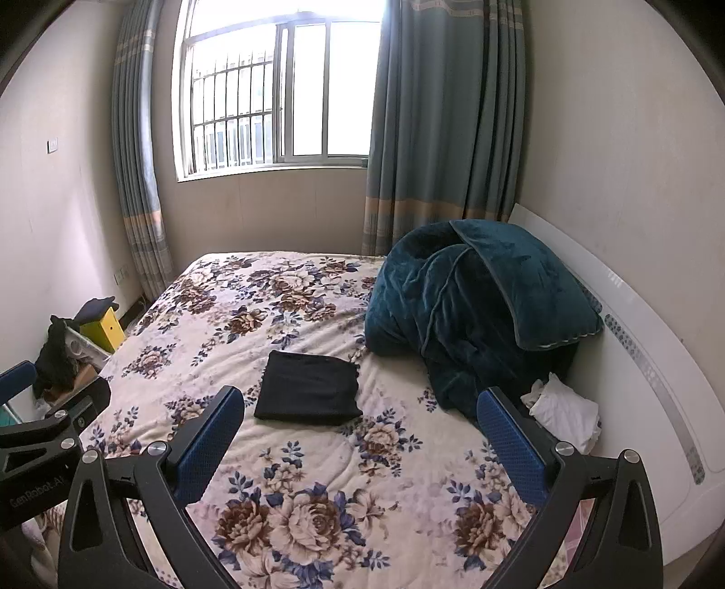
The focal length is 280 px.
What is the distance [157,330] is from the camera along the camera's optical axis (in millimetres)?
953

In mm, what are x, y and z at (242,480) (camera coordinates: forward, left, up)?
(549, 300, -431)

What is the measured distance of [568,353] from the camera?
31.16 inches

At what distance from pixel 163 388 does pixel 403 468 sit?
793mm

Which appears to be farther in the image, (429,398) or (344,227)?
(344,227)

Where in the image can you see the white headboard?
(644, 363)

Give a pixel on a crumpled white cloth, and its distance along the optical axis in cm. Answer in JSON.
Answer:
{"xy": [564, 412], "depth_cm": 59.5}

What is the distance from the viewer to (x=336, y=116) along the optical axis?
1.361 m

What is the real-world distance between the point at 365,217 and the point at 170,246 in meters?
1.505

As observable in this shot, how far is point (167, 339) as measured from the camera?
92.1 centimetres

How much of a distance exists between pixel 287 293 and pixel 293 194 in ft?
2.341

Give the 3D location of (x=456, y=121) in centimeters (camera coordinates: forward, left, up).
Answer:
(118.9, -50.8, 100.9)

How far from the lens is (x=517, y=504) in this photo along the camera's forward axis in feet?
1.667

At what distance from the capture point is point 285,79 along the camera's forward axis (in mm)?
1206

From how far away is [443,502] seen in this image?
0.544 m

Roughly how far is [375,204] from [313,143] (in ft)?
1.910

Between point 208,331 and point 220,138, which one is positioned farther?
point 220,138

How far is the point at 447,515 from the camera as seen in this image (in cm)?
51.2

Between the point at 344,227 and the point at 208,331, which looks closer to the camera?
the point at 208,331
